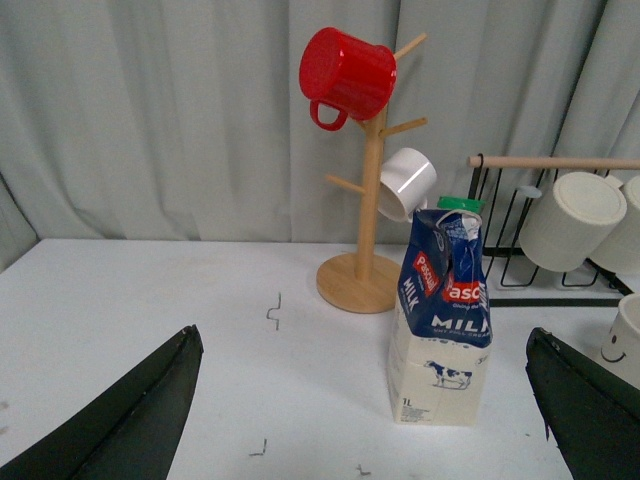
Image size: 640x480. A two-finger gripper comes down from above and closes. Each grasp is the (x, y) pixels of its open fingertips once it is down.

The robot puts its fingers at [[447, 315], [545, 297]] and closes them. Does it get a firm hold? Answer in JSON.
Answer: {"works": false, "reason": "misses"}

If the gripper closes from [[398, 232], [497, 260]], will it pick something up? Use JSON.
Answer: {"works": true}

